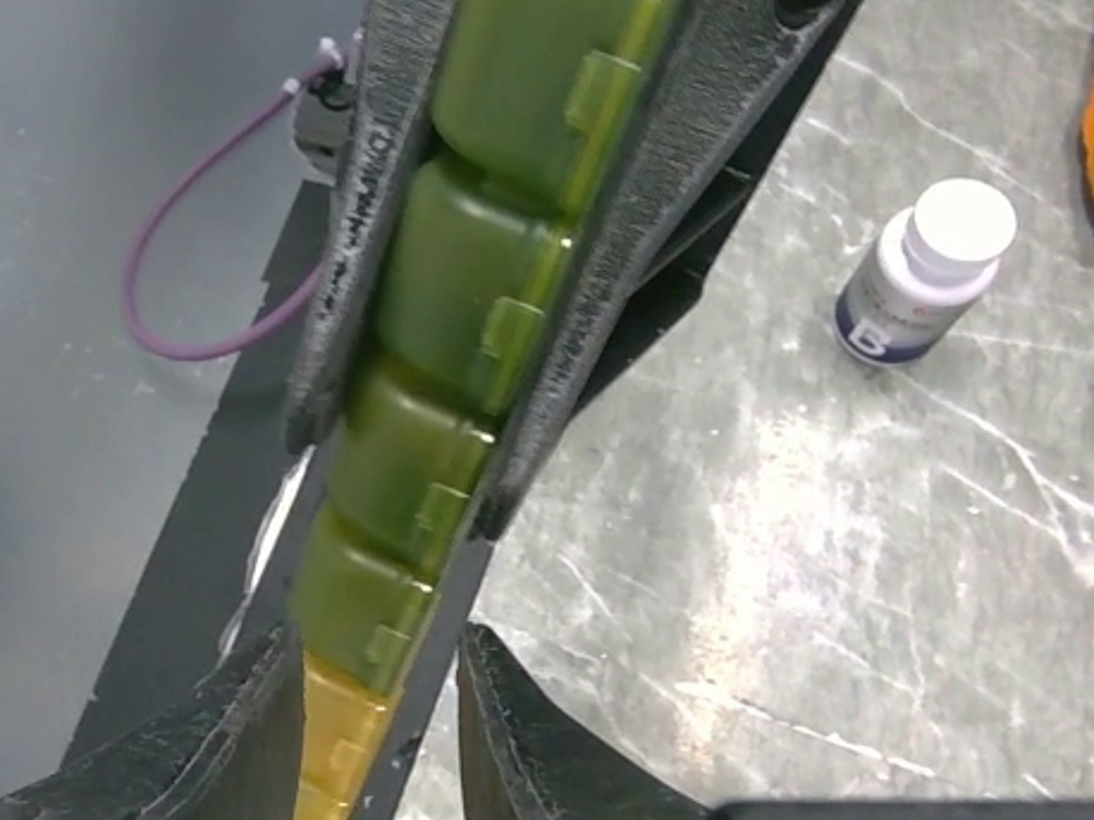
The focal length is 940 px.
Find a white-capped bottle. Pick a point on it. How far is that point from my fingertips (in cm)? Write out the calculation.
Where the fingertips would meet: pixel (378, 647), depth ≈ 14.9 cm
White-capped bottle: pixel (932, 261), depth ≈ 38.7 cm
Ahead = object depth - fingertip depth = 38.7 - 14.9 = 23.8 cm
Right of the fingertips ≈ 22.2 cm
Down from the fingertips ≈ -13.0 cm
Straight-line distance = √(ahead² + right² + down²) = √(23.8² + 22.2² + (-13.0)²) = 35.0 cm
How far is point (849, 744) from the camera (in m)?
0.410
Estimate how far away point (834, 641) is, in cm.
42.3
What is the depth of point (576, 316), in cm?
12.5
